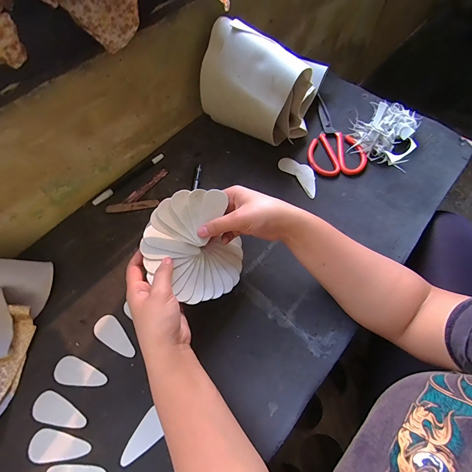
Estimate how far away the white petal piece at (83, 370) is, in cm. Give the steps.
Edges: (53, 374), (107, 378)
Physical size: about 7.1 cm
Apparent size = sqrt((107 - 53)^2 + (378 - 374)^2) = 54 px
Focal length: about 280 px
Depth = focal length * physical size / apparent size = 280 * 7.1 / 54 = 36.8 cm
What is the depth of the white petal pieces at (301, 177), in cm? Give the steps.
Edges: (279, 160), (315, 195)
Physical size: about 8.8 cm
Apparent size = sqrt((315 - 279)^2 + (195 - 160)^2) = 50 px
Depth = focal length * physical size / apparent size = 280 * 8.8 / 50 = 49.3 cm
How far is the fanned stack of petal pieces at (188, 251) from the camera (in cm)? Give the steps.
Edges: (194, 189), (193, 305)
Physical size: about 15.3 cm
Apparent size = sqrt((194 - 193)^2 + (305 - 189)^2) = 116 px
Depth = focal length * physical size / apparent size = 280 * 15.3 / 116 = 36.9 cm
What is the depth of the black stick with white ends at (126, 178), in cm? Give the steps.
Edges: (93, 204), (163, 153)
Physical size: about 15.3 cm
Apparent size = sqrt((163 - 93)^2 + (204 - 153)^2) = 87 px
Depth = focal length * physical size / apparent size = 280 * 15.3 / 87 = 49.2 cm
